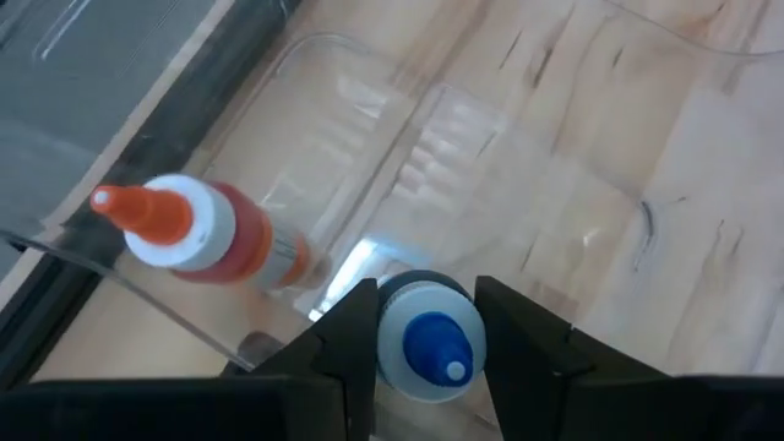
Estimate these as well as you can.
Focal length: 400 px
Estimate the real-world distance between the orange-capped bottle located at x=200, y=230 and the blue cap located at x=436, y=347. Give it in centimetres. 7.2 centimetres.
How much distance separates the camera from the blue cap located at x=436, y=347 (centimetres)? 7.9 centimetres.
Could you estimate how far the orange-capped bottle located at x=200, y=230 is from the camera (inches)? 4.3 inches.
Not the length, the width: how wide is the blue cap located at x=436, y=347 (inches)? 0.6 inches.
